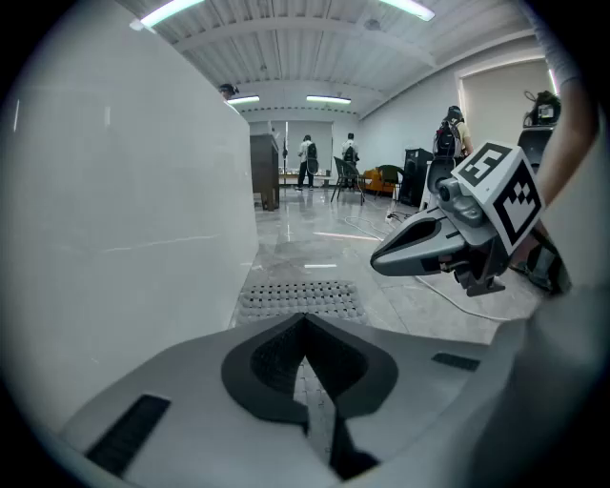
### I wonder if the spot at pixel x=209, y=250 is further away from the camera than the spot at pixel x=293, y=197.
a. No b. Yes
a. No

### how far between the spot at pixel x=293, y=197 and the spot at pixel x=233, y=245
a. 229 inches b. 141 inches c. 87 inches
c. 87 inches

### closest to cam between the spot at pixel x=402, y=124 and the spot at pixel x=233, y=245?
a. the spot at pixel x=233, y=245 b. the spot at pixel x=402, y=124
a. the spot at pixel x=233, y=245

### Does the spot at pixel x=244, y=202 fall at a range of less than 10 inches from the camera?
a. Yes b. No
b. No

### The spot at pixel x=398, y=157 vs the spot at pixel x=357, y=340: is the first one farther from the camera?
a. Yes b. No
a. Yes

### Give the 3D distance separating the spot at pixel x=402, y=124 and the spot at pixel x=209, y=250.
a. 395 inches b. 181 inches c. 83 inches d. 38 inches
b. 181 inches

